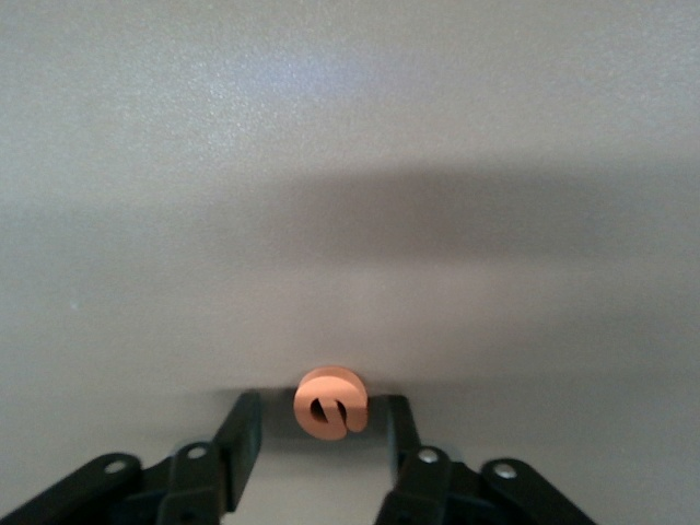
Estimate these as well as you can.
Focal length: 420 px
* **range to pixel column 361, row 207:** 137 mm
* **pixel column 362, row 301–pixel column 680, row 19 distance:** 124 mm
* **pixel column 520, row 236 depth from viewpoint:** 137 mm
